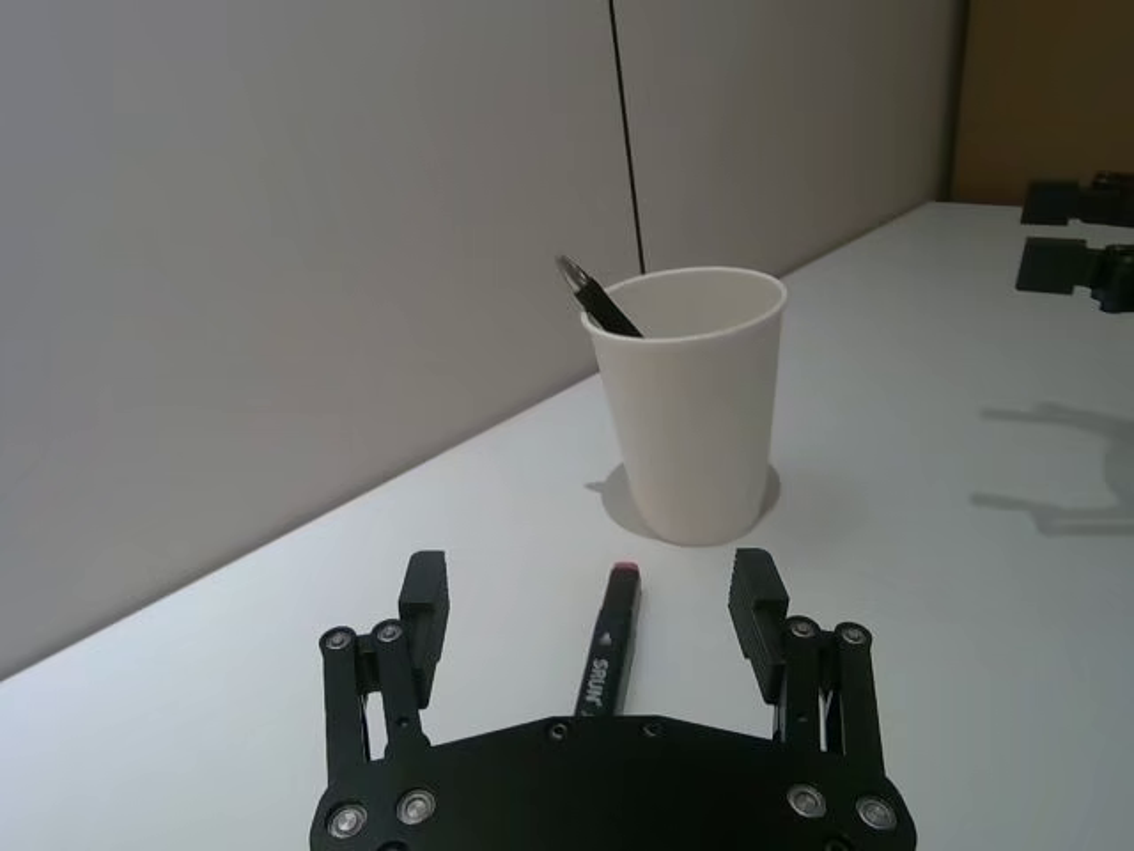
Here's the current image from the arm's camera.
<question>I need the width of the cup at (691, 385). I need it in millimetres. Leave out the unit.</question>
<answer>72</answer>
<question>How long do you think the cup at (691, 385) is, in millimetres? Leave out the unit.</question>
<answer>131</answer>
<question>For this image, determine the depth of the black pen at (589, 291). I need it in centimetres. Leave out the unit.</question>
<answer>30.5</answer>
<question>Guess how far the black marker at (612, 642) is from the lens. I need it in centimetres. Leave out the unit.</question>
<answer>27.2</answer>
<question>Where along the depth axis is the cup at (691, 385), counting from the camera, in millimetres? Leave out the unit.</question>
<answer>280</answer>
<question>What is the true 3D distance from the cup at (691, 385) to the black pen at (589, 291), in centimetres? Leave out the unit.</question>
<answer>6.4</answer>
